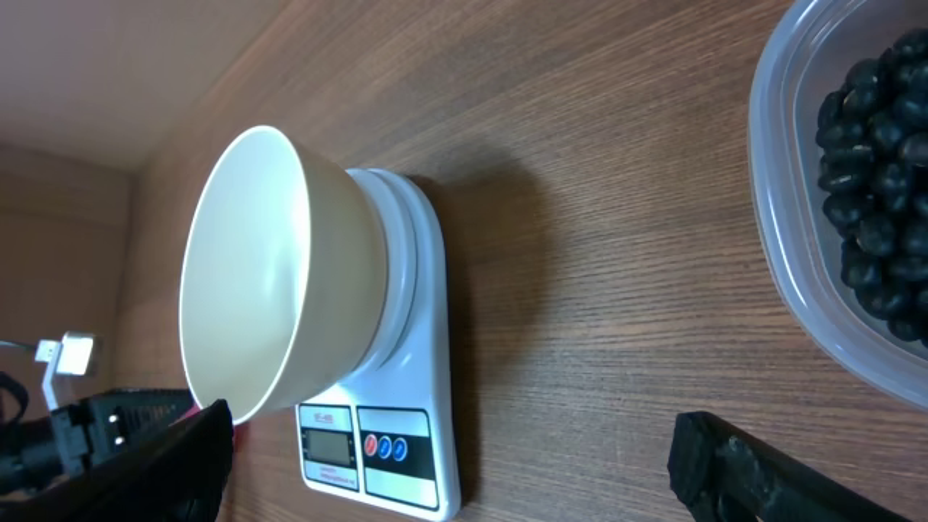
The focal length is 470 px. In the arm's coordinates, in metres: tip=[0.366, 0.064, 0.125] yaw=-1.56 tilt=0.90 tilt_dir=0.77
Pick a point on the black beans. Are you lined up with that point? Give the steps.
Black beans: pixel (877, 190)
Going straight down, the gripper lands at: (674, 387)
Offset right in the picture ≈ 0.071 m
Offset up in the picture ≈ 0.057 m
Picture right, in the arm's axes = (cos(yaw), sin(yaw)) = (cos(-1.56), sin(-1.56)) = (0.011, -1.000)
Picture up, in the arm's axes = (-sin(yaw), cos(yaw)) = (1.000, 0.011)
Move = offset right * picture right + offset up * picture up = 0.071 * (0.011, -1.000) + 0.057 * (1.000, 0.011) = (0.058, -0.070) m
New position = tip + move = (0.366, 0.064) + (0.058, -0.070) = (0.424, -0.006) m
Length of the move = sqrt(0.058^2 + (-0.070)^2) = 0.091 m
Lined up (within 0.02 m)? 0.091 >= 0.02, so no
